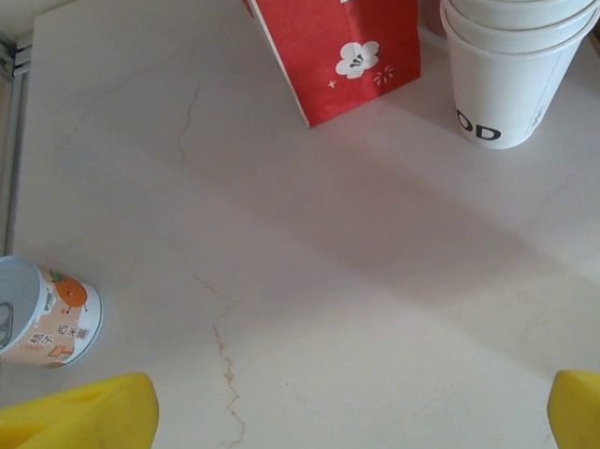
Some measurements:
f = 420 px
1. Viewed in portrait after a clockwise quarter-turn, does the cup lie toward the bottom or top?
bottom
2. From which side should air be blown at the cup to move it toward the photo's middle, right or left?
right
